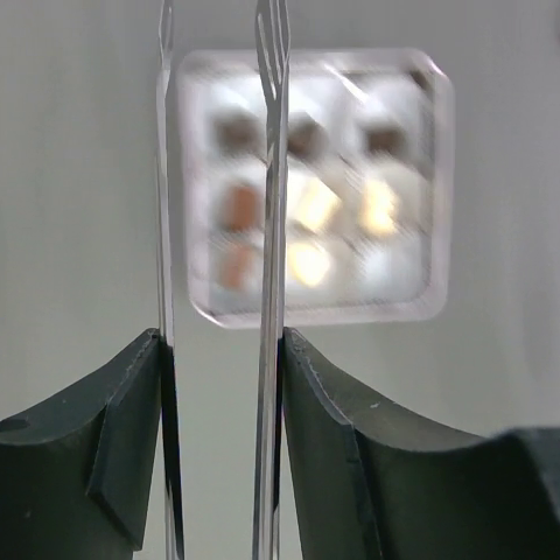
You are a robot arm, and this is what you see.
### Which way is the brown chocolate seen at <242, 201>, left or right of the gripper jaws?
right

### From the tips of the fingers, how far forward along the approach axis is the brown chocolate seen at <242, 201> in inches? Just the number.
7.4

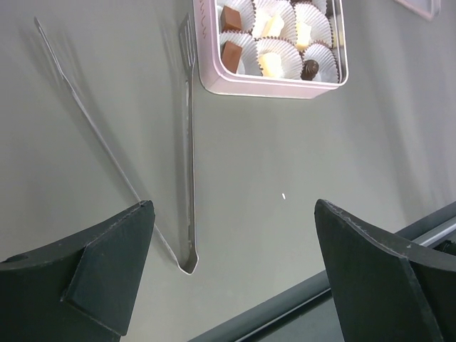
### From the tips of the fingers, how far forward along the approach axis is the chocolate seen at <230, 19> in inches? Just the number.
10.0

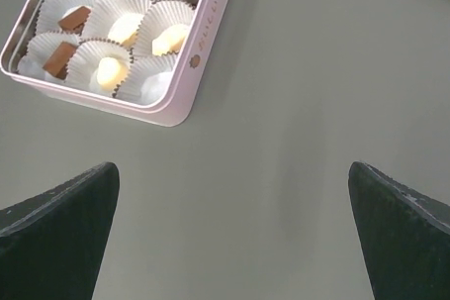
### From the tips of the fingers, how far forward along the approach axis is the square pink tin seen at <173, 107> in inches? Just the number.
5.7

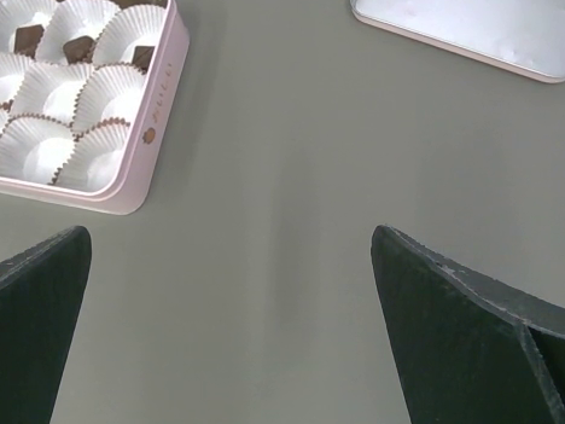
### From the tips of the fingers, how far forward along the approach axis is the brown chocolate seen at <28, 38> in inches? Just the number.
11.2

